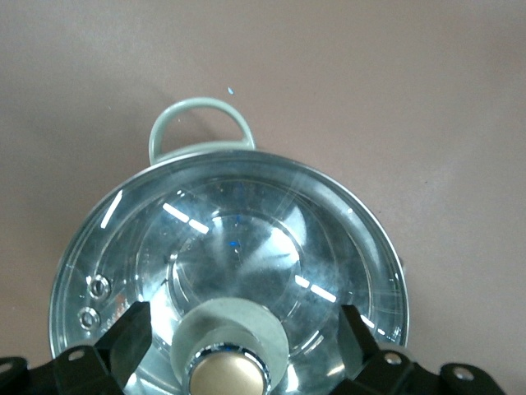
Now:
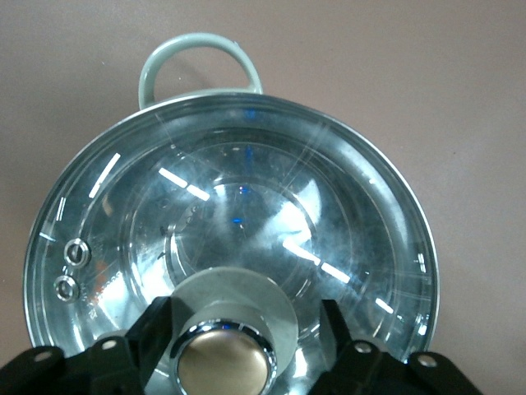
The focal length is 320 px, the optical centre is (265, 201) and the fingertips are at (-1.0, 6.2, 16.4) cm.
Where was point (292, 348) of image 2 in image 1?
[284, 365]
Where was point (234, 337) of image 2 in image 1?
[235, 358]
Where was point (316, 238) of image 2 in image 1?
[304, 260]
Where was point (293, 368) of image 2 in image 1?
[286, 382]
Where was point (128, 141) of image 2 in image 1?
[141, 190]
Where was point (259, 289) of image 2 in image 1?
[255, 315]
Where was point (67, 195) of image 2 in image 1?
[88, 236]
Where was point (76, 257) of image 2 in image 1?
[98, 292]
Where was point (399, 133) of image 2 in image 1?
[377, 165]
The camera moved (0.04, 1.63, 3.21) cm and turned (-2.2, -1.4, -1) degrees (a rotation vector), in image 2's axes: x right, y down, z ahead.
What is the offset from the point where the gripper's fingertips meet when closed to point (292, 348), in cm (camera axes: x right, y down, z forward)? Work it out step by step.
Match in image 1: (284, 365)
Lens distortion: small
Corrected for the turn = (284, 365) rotated by (2.2, 1.4, 1) degrees = (289, 350)
Disparity in x = 289 - 292 = -3 px, too small to triangulate
Depth by eye ≈ 16.0 cm
Right of the camera = (x - centre x) * depth / focal length = (292 - 265) * 16.0 / 320 = 1.4 cm
Down from the camera = (y - centre y) * depth / focal length = (348 - 201) * 16.0 / 320 = 7.3 cm
Offset = (right, down, depth) - fingertips = (1.4, 7.3, 16.0) - (-1.0, 6.2, 16.4) = (2.4, 1.1, -0.4) cm
Would the fingertips close on that exact spot? maybe
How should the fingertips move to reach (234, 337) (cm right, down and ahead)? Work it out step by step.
Match in image 1: (235, 358)
Lens distortion: small
Corrected for the turn = (235, 358) rotated by (2.2, 1.4, 1) degrees = (241, 342)
Disparity in x = 241 - 234 = 7 px, too small to triangulate
Depth by eye ≈ 12.8 cm
Right of the camera = (x - centre x) * depth / focal length = (234 - 265) * 12.8 / 320 = -1.2 cm
Down from the camera = (y - centre y) * depth / focal length = (337 - 201) * 12.8 / 320 = 5.4 cm
Offset = (right, down, depth) - fingertips = (-1.2, 5.4, 12.8) - (-1.0, 6.2, 16.4) = (-0.2, -0.8, -3.6) cm
Would the fingertips close on that exact spot? maybe
